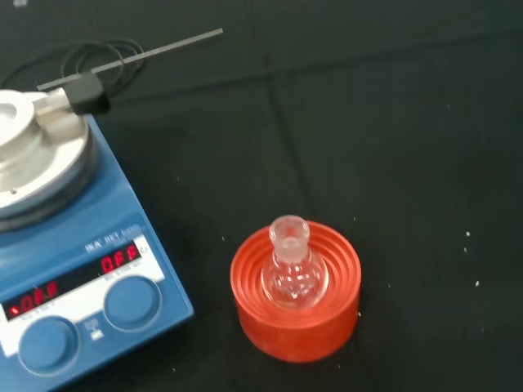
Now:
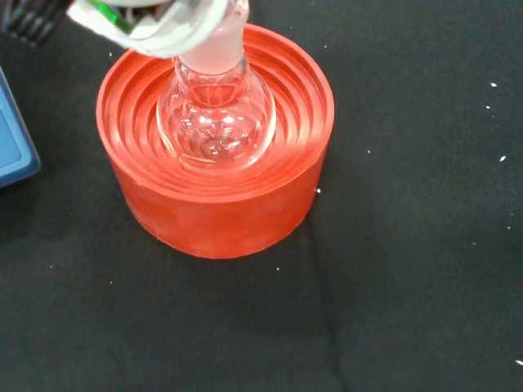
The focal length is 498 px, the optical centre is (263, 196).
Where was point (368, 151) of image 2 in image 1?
[389, 286]
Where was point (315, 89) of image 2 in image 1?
[349, 255]
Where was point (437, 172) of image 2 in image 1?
[434, 296]
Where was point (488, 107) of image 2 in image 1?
[464, 249]
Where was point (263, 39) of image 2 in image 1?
[315, 229]
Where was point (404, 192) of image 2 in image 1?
[414, 311]
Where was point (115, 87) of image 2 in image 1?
[239, 264]
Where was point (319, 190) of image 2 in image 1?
[359, 314]
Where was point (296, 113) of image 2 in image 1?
[339, 269]
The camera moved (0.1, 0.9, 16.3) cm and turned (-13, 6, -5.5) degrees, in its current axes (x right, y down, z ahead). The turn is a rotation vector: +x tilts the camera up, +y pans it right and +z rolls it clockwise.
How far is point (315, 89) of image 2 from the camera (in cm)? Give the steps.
Same point in image 1: (349, 255)
Lens distortion: small
Without the rotation = (349, 255) rotated by (13, -6, 5.5) degrees = (295, 147)
Disparity in y = 147 - 89 = 58 px
Pixels from centre = 147 - 196 = -49 px
Depth = (focal length * move down - pixels from centre * move ahead) / disparity = (498 * 0.9 - (-49) * 16.3) / 58 = (448.2 - (-798.7)) / 58 = 1246.9 / 58 = 21.5 cm
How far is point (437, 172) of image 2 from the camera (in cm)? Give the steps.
Same point in image 1: (434, 296)
Lens distortion: small
Without the rotation = (434, 296) rotated by (13, -6, 5.5) degrees = (370, 193)
Disparity in x = 370 - 437 = -67 px
Pixels from centre = 370 - 263 = 107 px
Depth = (focal length * move right - pixels from centre * move ahead) / disparity = (498 * 0.1 - 107 * 16.3) / (-67) = (49.8 - 1744.1) / (-67) = -1694.3 / (-67) = 25.3 cm
